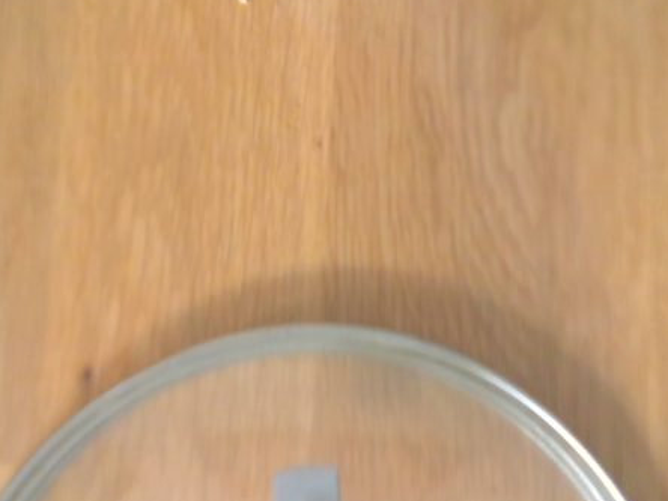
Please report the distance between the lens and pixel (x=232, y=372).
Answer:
21.1 centimetres.
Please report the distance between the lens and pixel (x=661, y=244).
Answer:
22.3 centimetres.
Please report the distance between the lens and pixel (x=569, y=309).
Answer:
21.9 centimetres.
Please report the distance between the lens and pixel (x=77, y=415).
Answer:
20.7 centimetres.
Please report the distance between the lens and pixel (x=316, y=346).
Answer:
21.2 centimetres.
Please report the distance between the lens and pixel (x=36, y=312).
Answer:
21.1 centimetres.
